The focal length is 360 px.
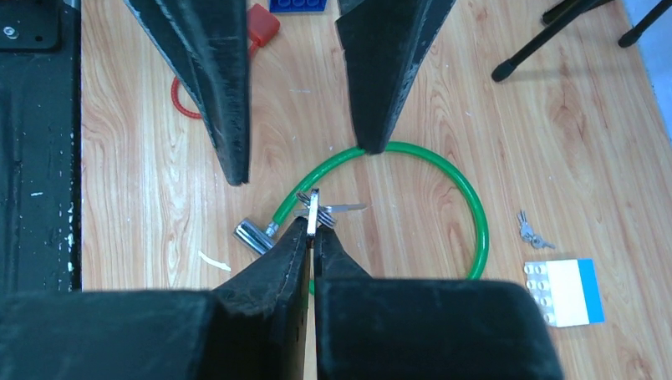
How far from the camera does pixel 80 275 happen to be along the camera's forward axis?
30.5 centimetres

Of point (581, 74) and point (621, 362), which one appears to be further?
point (581, 74)

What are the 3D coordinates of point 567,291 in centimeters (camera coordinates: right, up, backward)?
(23.6, -10.3, -37.0)

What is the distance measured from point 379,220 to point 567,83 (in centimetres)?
32.6

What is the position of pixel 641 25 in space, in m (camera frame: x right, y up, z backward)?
(0.401, 0.217, -0.474)

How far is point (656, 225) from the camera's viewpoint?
0.45 metres

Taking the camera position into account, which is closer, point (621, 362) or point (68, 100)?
point (68, 100)

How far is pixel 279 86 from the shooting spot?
0.38 meters

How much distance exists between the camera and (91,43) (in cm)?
34.5

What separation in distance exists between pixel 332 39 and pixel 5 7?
0.32 metres

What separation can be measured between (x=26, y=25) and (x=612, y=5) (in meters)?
0.73

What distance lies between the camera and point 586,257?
1.382ft

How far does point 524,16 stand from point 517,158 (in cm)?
20.5

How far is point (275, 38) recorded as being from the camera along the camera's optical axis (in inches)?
15.38

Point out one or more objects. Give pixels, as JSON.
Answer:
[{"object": "small silver key", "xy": [342, 209]}, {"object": "green cable lock", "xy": [476, 211]}]

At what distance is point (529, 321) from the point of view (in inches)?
1.31

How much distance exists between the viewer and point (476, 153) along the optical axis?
418mm

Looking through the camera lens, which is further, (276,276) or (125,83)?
(125,83)
